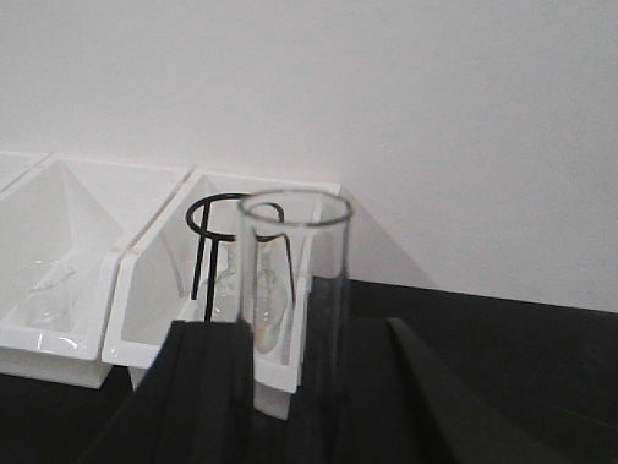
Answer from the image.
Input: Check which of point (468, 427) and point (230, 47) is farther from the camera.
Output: point (230, 47)
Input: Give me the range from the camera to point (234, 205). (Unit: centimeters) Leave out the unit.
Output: 56.7
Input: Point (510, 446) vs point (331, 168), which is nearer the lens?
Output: point (510, 446)
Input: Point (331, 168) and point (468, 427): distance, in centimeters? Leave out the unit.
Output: 54.5
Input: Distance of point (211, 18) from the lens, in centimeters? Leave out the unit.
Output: 56.0
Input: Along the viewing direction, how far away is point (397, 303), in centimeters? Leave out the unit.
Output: 64.4
